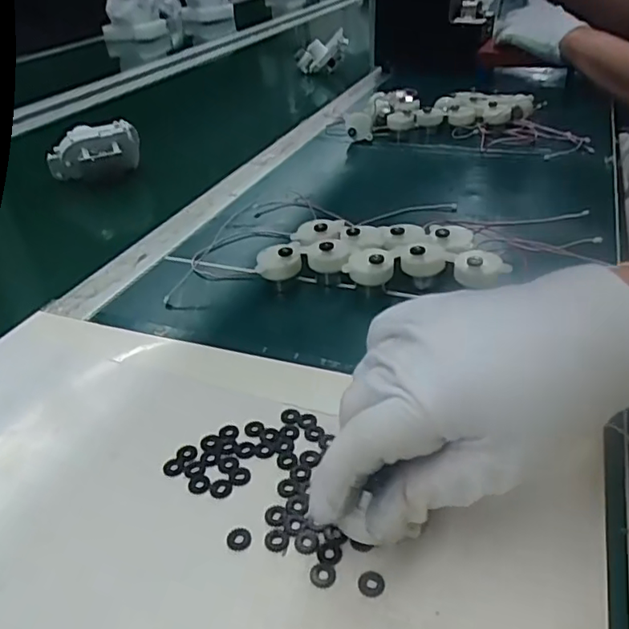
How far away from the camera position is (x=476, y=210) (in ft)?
1.686

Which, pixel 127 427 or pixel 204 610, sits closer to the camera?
pixel 204 610

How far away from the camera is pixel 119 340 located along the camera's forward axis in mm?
384

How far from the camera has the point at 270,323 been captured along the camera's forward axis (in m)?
0.397

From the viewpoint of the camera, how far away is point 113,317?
40.7 cm

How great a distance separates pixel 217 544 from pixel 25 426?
0.458ft

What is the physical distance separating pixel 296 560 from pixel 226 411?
9.8cm

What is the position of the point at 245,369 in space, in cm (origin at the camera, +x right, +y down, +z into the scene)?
(-4.2, 3.4, 35.4)

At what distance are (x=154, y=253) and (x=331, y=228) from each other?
0.152 metres

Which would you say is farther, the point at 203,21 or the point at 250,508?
the point at 203,21

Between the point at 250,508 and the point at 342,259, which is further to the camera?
the point at 342,259

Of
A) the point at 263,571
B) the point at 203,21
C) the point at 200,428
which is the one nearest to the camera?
the point at 263,571

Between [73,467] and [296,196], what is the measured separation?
0.335 meters

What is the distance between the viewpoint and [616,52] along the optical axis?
668 millimetres

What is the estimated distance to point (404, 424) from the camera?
21.3cm

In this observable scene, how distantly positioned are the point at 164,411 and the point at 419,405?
0.170m

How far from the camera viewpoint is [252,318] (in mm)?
403

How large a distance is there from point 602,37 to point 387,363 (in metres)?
0.654

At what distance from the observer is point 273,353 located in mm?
365

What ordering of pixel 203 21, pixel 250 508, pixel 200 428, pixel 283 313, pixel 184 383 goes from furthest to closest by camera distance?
1. pixel 203 21
2. pixel 283 313
3. pixel 184 383
4. pixel 200 428
5. pixel 250 508

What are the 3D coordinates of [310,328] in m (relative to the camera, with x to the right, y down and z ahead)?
(-0.002, 0.010, 0.390)

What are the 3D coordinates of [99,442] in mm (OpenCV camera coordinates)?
(-116, 69, 312)

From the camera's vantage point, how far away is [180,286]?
17.24 inches
